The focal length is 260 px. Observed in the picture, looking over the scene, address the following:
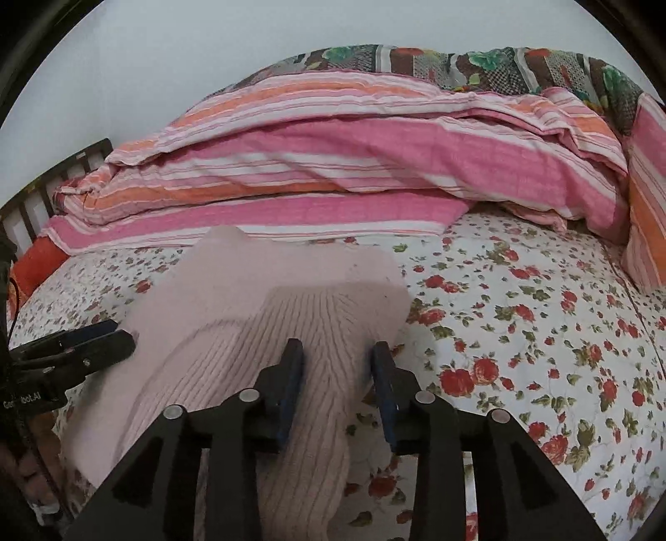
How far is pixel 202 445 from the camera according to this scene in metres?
0.063

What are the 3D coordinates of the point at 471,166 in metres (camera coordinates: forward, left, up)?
(0.257, -0.161, 0.141)

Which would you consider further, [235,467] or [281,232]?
[281,232]

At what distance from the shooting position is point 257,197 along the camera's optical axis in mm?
381

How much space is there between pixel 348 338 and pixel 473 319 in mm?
107

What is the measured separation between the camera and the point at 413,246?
10.51 inches

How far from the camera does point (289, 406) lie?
83 millimetres

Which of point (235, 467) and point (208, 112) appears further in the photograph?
point (208, 112)

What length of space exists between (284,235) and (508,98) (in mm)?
421

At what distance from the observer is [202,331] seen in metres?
0.147

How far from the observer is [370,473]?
0.328ft

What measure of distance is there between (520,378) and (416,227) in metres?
0.207

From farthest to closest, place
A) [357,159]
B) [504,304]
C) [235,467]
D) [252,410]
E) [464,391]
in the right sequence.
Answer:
[357,159] → [504,304] → [464,391] → [252,410] → [235,467]

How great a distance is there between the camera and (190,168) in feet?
1.152

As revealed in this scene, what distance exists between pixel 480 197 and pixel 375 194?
14.2cm

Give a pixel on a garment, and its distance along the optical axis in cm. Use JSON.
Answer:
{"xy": [266, 333], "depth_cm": 14.4}

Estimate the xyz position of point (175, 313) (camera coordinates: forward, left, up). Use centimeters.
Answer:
(16.2, 12.1, -2.3)

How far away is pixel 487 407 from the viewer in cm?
11.7
